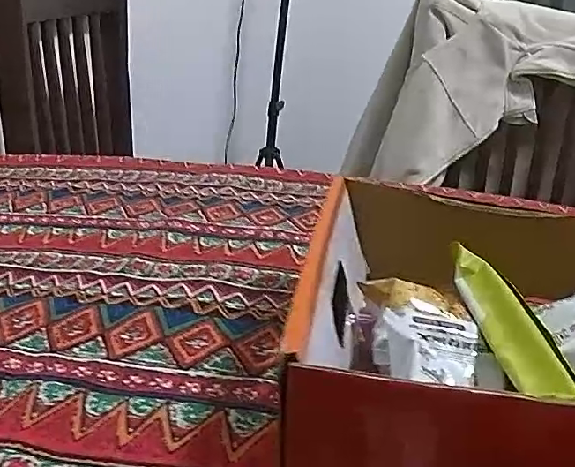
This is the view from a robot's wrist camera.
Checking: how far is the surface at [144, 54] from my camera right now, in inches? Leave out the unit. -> 50.4
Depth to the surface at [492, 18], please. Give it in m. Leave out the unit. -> 1.091
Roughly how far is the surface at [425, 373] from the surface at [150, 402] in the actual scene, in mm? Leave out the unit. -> 129
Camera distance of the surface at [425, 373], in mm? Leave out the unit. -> 248
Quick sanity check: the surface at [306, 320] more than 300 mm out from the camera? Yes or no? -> No
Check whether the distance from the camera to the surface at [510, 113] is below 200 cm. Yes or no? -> Yes
